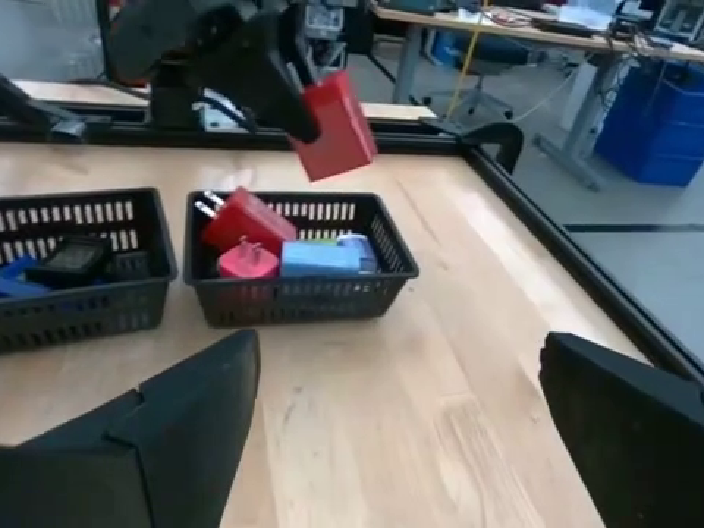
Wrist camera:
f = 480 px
> From the camera, how far is the held red block at pixel 336,125? (in mm) Answer in a sentence.
The held red block at pixel 336,125 appears at a camera distance of 280 mm.
> Which has the larger depth value, the spot at pixel 583,228 or the blue block at pixel 319,257? Answer in a sentence.
Of the spot at pixel 583,228 and the blue block at pixel 319,257, the camera is farther from the spot at pixel 583,228.
> Calculate the distance from the held red block at pixel 336,125 to the spot at pixel 662,294. (in mm) Answer in a sentence.
The actual distance between the held red block at pixel 336,125 and the spot at pixel 662,294 is close to 2089 mm.
> From where the camera stands, is the spot at pixel 470,478 or the spot at pixel 492,238 closer? Answer in a sentence.
The spot at pixel 470,478 and the spot at pixel 492,238 differ in depth, and the closer of them is the spot at pixel 470,478.
> I want to know how far the spot at pixel 376,176 is from the camera. (in mm) Answer in a sentence.
The distance from the camera to the spot at pixel 376,176 is 539 mm.
> Check whether the spot at pixel 107,104 lies at a greater depth than the spot at pixel 662,294. Yes or no?
No
> In the actual world, the blue block at pixel 319,257 is how far from the spot at pixel 376,176? (in mm) Answer in a sentence.
A string stretched from the blue block at pixel 319,257 to the spot at pixel 376,176 would measure 236 mm.
> 900 mm — is the spot at pixel 536,260 closer than that to the camera? Yes or no?
Yes
